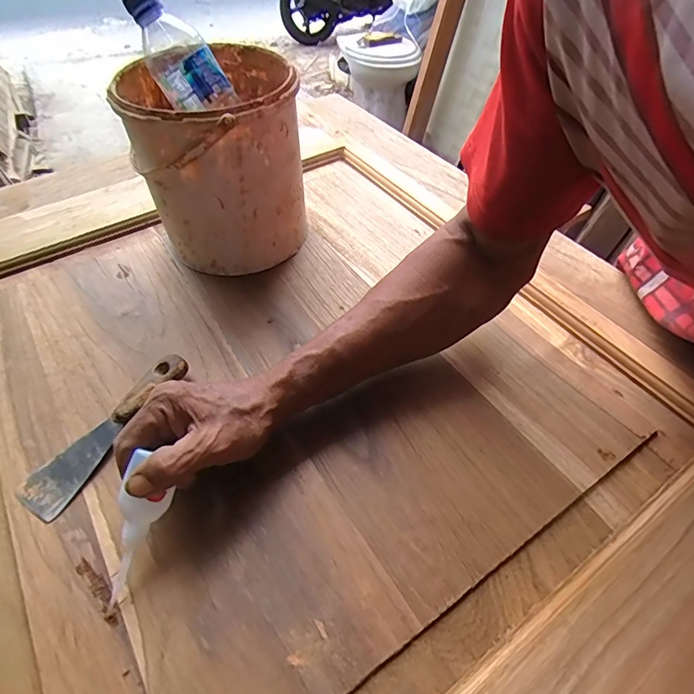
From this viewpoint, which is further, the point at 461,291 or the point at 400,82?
the point at 400,82

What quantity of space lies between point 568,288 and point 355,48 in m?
2.496

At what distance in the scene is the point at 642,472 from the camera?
0.384m

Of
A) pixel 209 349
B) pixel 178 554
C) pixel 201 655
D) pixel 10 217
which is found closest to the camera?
pixel 201 655

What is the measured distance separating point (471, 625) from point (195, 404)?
0.822ft

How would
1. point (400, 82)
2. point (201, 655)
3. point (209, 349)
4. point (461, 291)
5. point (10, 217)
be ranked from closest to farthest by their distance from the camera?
point (201, 655)
point (461, 291)
point (209, 349)
point (10, 217)
point (400, 82)

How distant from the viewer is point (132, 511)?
0.312m

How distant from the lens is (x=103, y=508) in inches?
14.22

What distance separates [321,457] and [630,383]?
0.310 m

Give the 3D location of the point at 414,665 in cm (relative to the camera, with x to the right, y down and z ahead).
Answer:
(4.5, 21.2, 30.0)

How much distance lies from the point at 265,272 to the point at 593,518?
0.411m

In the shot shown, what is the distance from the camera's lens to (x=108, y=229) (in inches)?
22.92

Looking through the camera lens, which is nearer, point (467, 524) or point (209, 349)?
point (467, 524)

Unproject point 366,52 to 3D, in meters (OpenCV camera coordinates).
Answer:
(0.104, -1.562, 2.385)

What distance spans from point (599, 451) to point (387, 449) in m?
0.184

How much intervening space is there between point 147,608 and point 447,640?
0.689 feet

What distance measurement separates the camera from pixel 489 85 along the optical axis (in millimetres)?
2058

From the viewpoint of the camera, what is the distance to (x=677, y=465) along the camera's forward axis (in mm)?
390

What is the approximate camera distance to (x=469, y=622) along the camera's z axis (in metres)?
0.315

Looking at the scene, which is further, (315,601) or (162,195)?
(162,195)

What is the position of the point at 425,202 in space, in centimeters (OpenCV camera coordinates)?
(11.0, -20.2, 62.9)

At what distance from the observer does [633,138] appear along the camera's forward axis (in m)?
0.226

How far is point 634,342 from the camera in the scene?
461mm
